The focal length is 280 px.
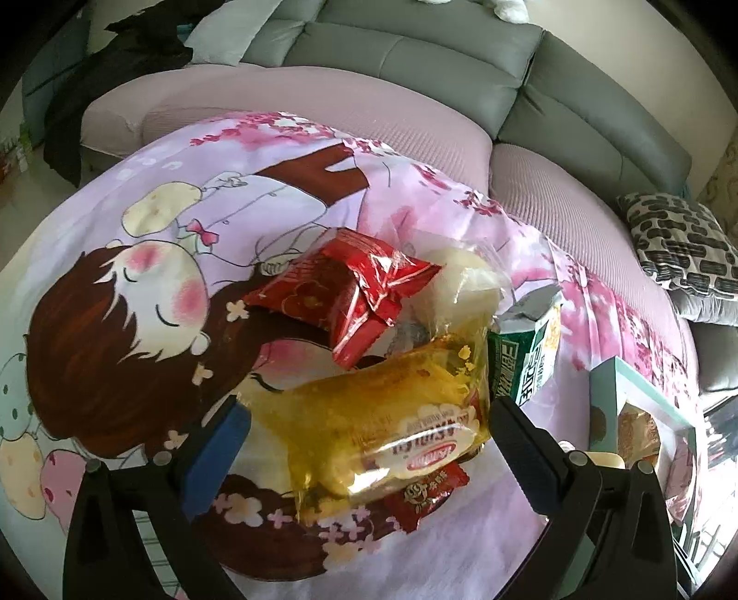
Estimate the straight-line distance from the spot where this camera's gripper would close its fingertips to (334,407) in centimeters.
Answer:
3.3

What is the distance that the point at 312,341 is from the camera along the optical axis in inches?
5.75

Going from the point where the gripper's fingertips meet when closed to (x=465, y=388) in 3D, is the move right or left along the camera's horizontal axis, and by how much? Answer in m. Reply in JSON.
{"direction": "right", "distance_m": 0.040}

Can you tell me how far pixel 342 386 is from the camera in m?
0.108

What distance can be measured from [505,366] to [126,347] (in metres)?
0.197

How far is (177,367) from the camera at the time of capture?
11.7cm

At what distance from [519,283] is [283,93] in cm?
51.1

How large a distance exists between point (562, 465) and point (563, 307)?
206mm

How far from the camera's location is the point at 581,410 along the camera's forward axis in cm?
16.3

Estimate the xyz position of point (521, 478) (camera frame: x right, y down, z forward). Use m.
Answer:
(0.053, 0.055, 0.075)

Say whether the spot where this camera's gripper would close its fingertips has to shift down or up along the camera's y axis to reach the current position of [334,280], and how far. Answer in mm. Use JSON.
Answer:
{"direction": "up", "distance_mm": 51}

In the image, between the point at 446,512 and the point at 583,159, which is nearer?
the point at 446,512

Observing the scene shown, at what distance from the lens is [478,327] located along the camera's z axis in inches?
4.89

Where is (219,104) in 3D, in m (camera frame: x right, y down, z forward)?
(-0.274, -0.395, 0.359)

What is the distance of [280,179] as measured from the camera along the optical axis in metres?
0.199

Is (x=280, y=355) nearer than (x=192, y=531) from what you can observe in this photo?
No

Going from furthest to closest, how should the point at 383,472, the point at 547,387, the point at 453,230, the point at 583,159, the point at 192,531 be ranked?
the point at 583,159, the point at 453,230, the point at 547,387, the point at 383,472, the point at 192,531

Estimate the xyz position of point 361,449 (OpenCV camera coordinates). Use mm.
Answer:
(-2, 44, 89)

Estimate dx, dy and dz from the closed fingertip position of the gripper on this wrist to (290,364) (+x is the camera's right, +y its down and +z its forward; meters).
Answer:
(-0.038, -0.012, 0.006)

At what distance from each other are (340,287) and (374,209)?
11.3cm

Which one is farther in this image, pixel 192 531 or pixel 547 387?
pixel 547 387

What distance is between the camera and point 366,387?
105 mm

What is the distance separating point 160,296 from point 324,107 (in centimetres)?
40.7

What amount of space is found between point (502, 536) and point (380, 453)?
103mm

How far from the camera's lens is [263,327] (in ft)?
0.466

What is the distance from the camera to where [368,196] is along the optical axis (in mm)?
211

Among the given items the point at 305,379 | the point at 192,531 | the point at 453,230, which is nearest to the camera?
the point at 192,531
